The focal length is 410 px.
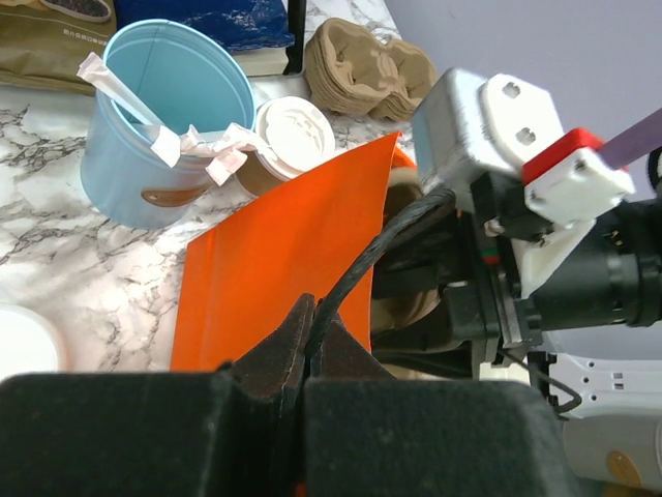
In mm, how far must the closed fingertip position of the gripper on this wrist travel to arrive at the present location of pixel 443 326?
63

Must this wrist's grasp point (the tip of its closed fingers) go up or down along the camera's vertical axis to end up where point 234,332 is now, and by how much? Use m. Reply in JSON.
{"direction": "down", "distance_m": 0.036}

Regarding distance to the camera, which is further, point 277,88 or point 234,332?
point 277,88

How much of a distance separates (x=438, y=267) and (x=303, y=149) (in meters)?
0.227

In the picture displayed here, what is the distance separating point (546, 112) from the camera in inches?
4.90

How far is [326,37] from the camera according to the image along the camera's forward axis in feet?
1.577

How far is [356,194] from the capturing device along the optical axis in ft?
0.678

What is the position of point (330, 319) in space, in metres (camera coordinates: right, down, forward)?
(-0.001, 0.018, 0.113)

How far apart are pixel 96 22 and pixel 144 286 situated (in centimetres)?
23.4

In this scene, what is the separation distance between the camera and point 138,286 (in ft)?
1.224

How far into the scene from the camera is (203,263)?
0.351 meters

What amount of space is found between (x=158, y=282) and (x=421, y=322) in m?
0.282

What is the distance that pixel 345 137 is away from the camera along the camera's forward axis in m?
0.577

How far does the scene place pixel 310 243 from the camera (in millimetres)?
227

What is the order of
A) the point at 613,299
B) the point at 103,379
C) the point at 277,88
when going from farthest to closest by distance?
1. the point at 277,88
2. the point at 613,299
3. the point at 103,379

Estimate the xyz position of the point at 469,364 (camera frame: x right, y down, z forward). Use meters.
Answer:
(0.071, 0.059, 0.213)

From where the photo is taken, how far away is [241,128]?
239 mm

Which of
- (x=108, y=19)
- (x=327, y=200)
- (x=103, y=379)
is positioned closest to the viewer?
(x=103, y=379)

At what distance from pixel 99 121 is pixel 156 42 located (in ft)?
0.247

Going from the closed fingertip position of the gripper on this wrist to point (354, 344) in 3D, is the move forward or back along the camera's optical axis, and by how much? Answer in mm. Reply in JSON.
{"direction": "back", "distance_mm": 53}

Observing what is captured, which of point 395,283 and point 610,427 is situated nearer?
point 395,283

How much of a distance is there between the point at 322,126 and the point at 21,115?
27.0 cm

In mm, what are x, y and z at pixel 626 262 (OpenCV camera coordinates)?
(123, 4, 168)

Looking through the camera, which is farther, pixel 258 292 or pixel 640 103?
pixel 640 103

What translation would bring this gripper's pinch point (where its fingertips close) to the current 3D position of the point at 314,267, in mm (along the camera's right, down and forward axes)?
(-4, -11, 68)

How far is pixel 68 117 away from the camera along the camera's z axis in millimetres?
375

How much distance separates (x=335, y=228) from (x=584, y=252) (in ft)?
0.375
